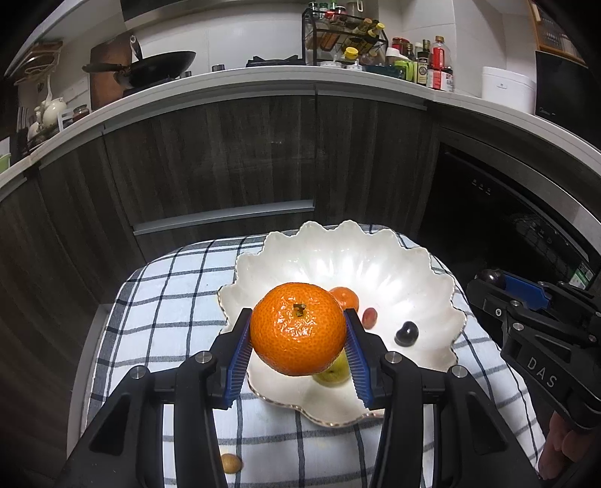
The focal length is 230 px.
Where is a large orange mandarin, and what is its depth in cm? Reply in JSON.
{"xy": [298, 329], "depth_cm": 8.9}
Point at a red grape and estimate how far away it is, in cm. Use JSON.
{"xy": [370, 317], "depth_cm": 27.1}
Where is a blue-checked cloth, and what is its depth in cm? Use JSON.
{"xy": [169, 300], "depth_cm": 31.4}
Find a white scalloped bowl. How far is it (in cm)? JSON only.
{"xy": [376, 259], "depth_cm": 33.7}
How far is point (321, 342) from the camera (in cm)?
8.8
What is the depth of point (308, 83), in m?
0.46
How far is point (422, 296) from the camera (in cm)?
27.9
